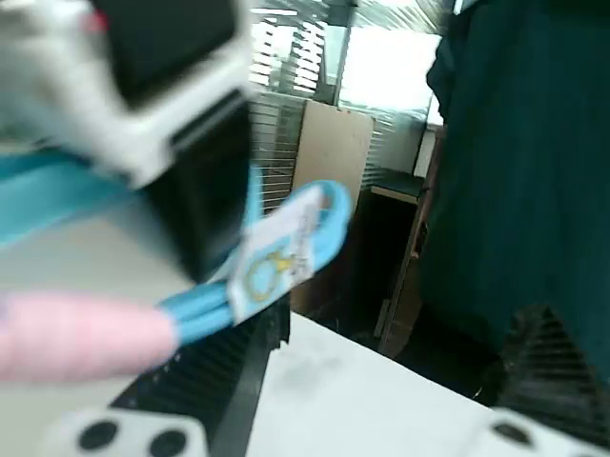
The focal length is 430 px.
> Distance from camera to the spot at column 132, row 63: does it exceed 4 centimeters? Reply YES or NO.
YES
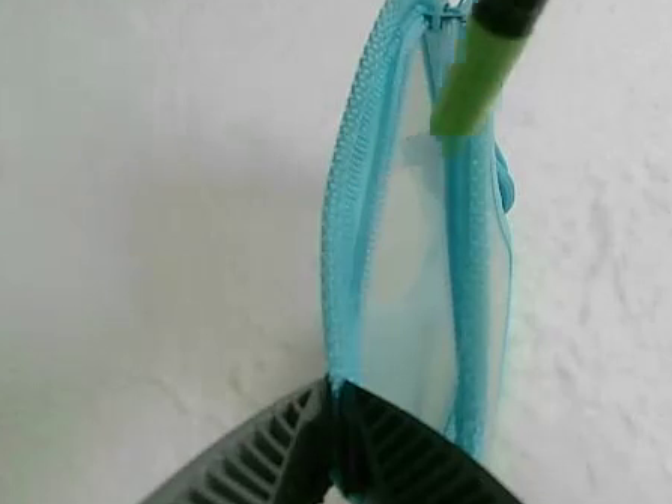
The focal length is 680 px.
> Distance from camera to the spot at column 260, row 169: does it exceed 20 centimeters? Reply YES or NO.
YES
